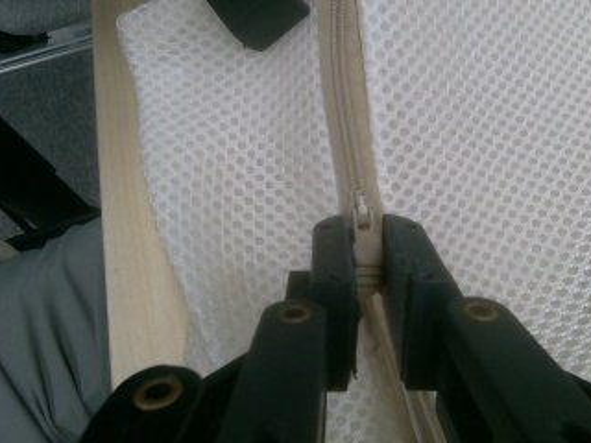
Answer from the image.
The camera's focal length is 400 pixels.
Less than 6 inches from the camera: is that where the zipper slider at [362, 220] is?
yes
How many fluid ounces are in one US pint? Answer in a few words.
16 fluid ounces
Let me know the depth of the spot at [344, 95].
around 4.8 inches
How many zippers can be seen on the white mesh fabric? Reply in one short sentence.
There is one zipper on the mesh fabric.
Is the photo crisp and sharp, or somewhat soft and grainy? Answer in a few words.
Somewhat soft and grainy
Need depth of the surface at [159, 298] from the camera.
around 6.2 inches
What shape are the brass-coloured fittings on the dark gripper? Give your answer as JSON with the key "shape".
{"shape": "round"}
